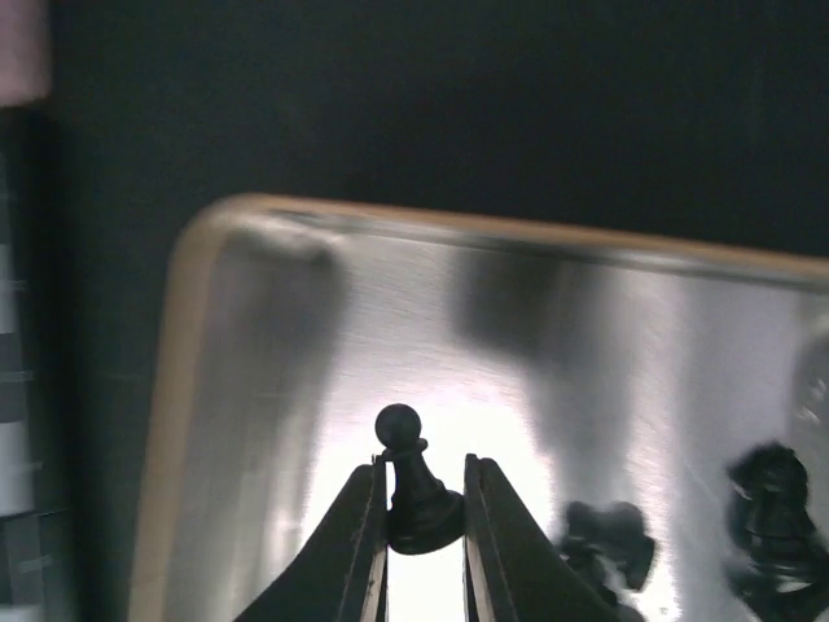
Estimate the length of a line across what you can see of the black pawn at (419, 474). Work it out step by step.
Physical span ~ 2.4 cm
Opposite edges: (412, 409), (429, 551)
Span in the image = sqrt((429 - 412)**2 + (551 - 409)**2) = 143 px
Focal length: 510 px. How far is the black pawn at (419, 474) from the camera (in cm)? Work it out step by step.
Distance = focal length * physical span / span in the image = 510 * 2.4 / 143 = 8.6 cm
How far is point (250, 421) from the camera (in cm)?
17.4
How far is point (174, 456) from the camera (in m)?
0.181
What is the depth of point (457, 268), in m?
0.160
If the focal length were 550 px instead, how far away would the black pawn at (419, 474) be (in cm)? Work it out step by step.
Distance = focal length * physical span / span in the image = 550 * 2.4 / 143 = 9.2 cm
